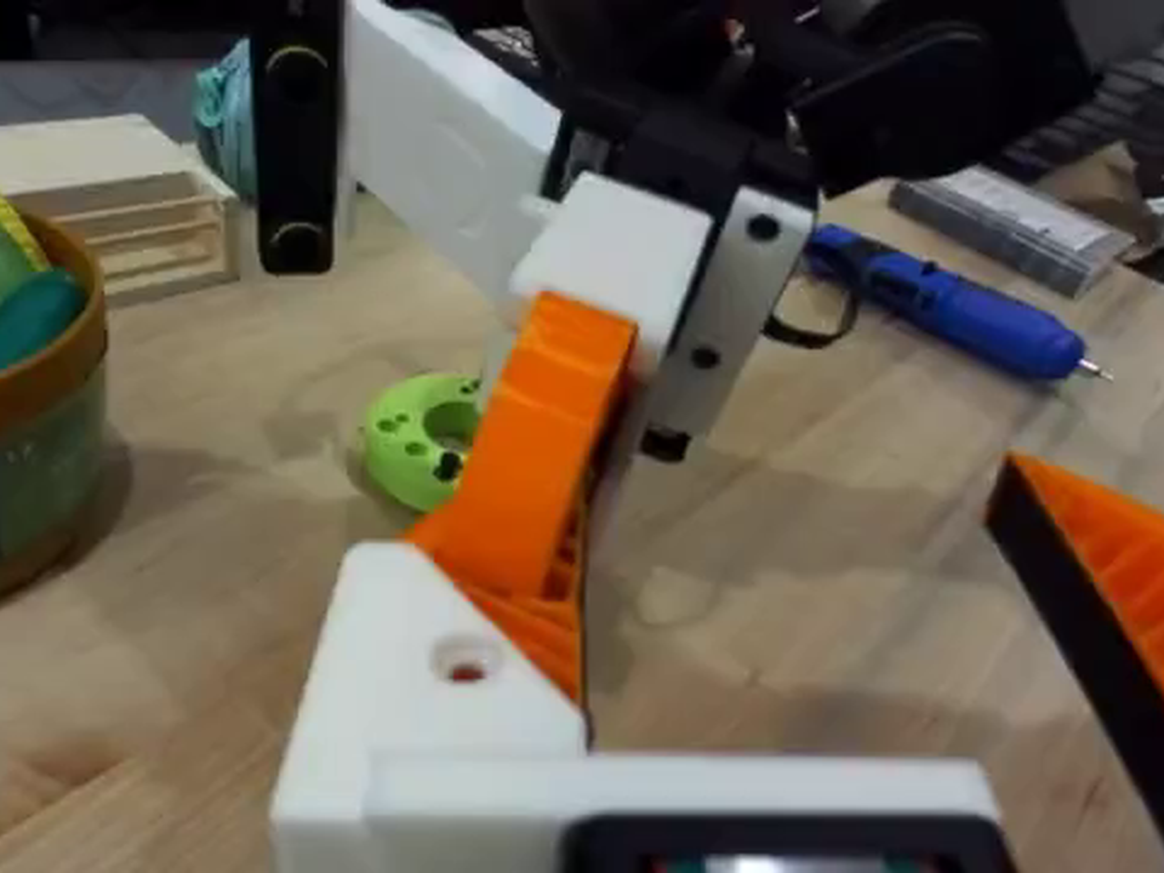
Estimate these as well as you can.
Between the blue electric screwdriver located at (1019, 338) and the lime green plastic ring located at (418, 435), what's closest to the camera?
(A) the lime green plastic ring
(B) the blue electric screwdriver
(A) the lime green plastic ring
